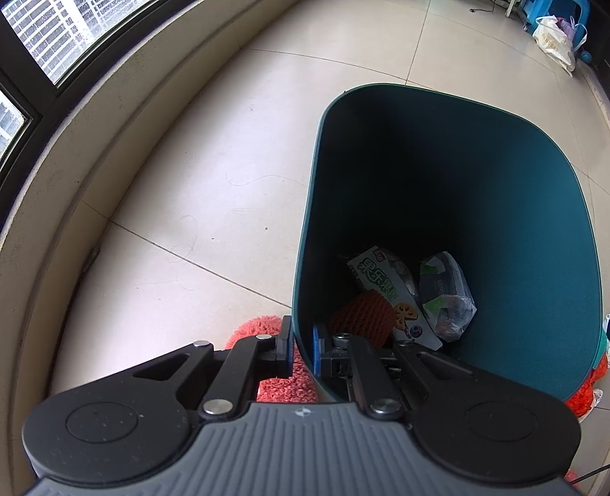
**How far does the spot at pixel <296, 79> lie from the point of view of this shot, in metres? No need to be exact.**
0.52 meters

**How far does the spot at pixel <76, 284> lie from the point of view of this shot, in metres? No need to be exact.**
0.39 meters

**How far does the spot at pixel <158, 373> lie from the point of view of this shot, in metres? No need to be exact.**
0.08 meters

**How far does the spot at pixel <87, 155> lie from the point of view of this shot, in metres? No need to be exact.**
0.36 meters

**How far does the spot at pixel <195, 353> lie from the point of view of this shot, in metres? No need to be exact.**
0.09 meters

